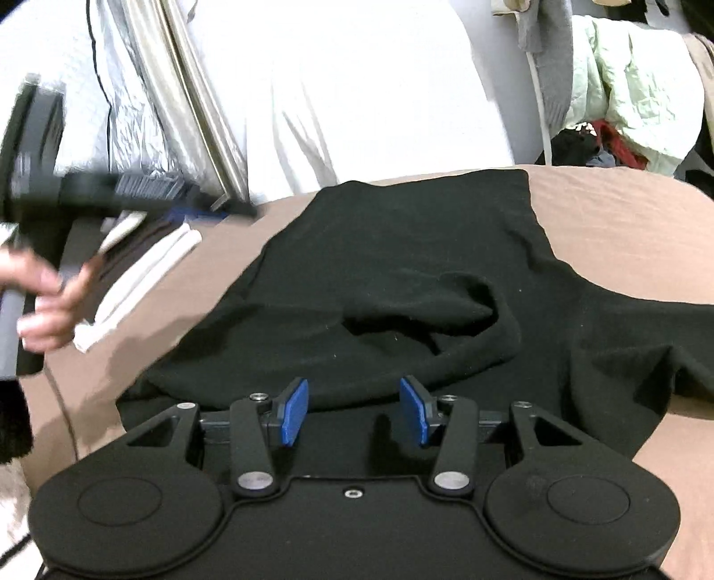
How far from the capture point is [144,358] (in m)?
0.38

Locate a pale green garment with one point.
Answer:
(633, 89)

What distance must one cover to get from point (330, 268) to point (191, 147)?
119.3 cm

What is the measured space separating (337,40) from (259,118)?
37.4 centimetres

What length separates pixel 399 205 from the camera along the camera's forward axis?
493 millimetres

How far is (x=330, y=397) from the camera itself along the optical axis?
205 millimetres

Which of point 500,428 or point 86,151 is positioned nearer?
point 500,428

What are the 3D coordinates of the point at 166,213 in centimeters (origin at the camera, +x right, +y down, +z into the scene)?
(-11.9, -6.4, 18.5)

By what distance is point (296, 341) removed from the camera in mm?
272

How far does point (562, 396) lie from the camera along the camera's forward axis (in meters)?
0.18

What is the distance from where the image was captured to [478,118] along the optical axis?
0.70m

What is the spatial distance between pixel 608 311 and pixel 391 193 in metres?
0.41

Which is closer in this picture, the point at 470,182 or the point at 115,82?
the point at 470,182

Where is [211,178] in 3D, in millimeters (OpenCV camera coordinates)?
(-602, -574, 1267)

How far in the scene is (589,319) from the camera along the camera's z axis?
215mm

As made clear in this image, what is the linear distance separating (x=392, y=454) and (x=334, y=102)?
0.90 metres

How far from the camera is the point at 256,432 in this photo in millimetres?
77

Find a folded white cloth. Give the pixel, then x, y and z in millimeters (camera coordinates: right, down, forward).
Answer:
[138,285], at (-408, -50, 545)

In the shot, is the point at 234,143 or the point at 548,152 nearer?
the point at 548,152
